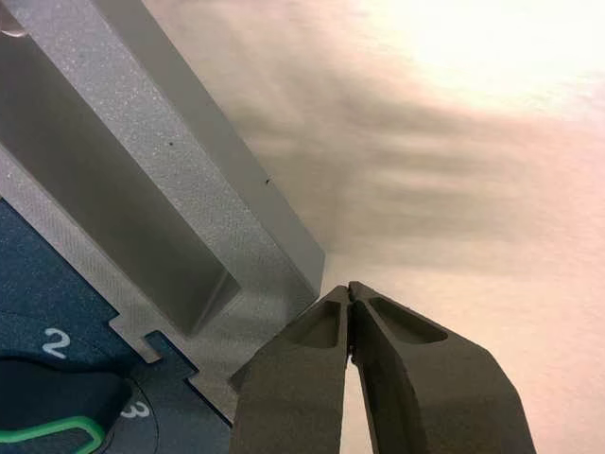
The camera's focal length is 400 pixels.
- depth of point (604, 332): 0.193 m
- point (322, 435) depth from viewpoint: 0.069 m
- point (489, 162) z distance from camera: 0.165 m
